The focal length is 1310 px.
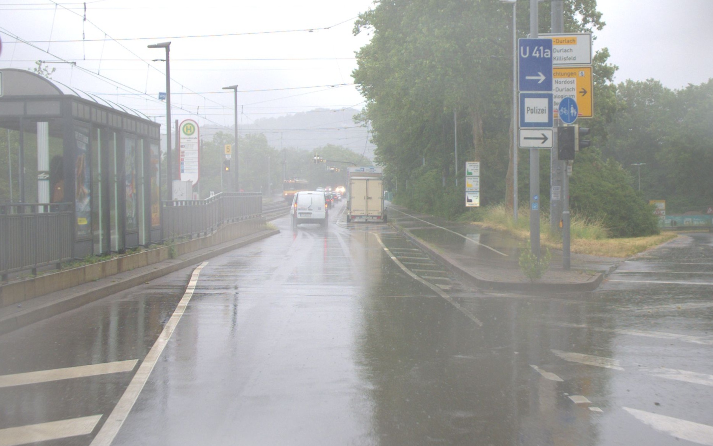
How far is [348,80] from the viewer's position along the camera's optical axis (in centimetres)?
2240

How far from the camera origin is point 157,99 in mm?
56414

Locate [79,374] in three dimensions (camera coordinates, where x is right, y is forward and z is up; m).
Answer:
(-2.36, 11.17, -1.28)

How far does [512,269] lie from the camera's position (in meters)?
22.1

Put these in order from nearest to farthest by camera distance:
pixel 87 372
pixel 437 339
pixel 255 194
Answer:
pixel 87 372, pixel 437 339, pixel 255 194

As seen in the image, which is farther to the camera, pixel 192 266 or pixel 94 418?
pixel 192 266

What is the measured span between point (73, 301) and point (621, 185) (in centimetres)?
5309

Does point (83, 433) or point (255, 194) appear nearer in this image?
point (83, 433)

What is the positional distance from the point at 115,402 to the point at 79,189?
10707mm

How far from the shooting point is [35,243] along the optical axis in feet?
56.2

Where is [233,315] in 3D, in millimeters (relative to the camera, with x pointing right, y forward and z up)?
(-5321, 56656, -3956)

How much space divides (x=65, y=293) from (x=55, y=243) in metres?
0.76

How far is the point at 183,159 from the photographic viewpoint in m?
30.9

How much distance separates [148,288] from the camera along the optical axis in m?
21.4

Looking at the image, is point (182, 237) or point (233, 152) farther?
point (233, 152)

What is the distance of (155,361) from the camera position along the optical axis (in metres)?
12.2

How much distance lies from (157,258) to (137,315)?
30.1 feet

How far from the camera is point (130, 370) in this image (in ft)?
37.7

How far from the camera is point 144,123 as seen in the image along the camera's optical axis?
25503 mm

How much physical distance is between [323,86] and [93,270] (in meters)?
5.10

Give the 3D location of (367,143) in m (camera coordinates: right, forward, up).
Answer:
(0.18, 22.30, 1.34)

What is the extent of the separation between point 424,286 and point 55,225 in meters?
6.77

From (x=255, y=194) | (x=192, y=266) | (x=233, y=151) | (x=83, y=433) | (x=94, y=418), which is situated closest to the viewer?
(x=83, y=433)
